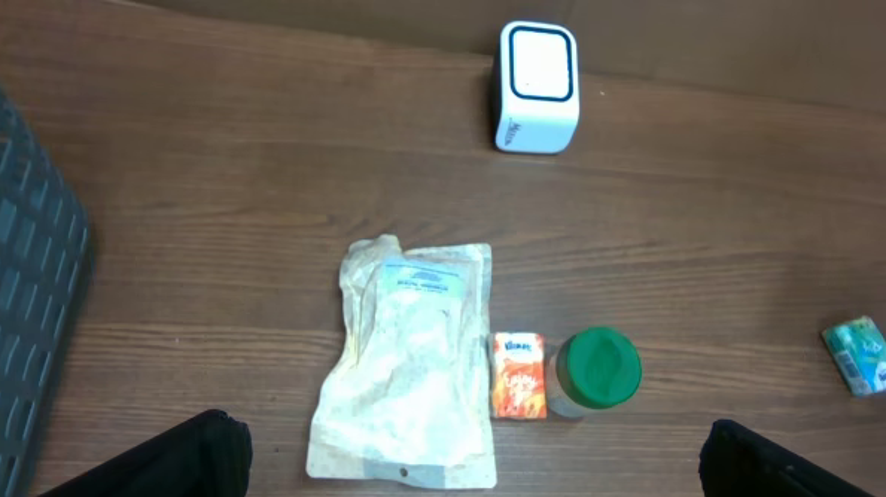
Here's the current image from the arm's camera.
To move the view from the pale pouch over to the bottle located at 593,371, should the frame pan left or right?
Right.
If this image had been mistakenly mirrored left-to-right, on which side of the pale pouch would the bottle located at 593,371 appear, left or right?
Left.
